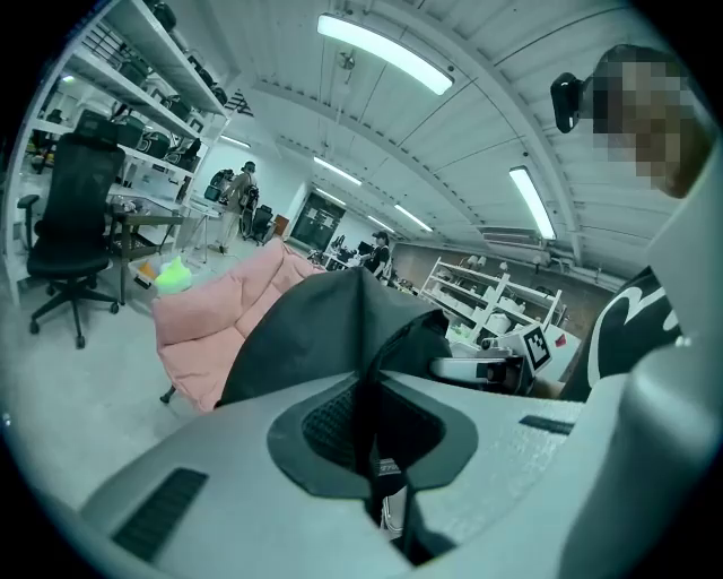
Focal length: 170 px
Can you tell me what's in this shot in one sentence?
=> A fisheye view of a workshop-like room with shelves, office chairs, a pink padded seat, a dark cloth near the gripper, and a few people, one of them close by on the right with a blurred face.
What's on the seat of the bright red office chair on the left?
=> That office chair is black, not red, and its seat looks empty.
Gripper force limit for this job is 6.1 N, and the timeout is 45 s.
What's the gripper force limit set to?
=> 6.1 N
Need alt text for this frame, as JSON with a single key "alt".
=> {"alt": "Wide fisheye view of a workshop with strip lights, white shelving, a pink padded seat and dark fabric in front of the gripper"}
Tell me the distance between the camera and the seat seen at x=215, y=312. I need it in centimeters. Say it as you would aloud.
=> Fifty-eight centimetres.
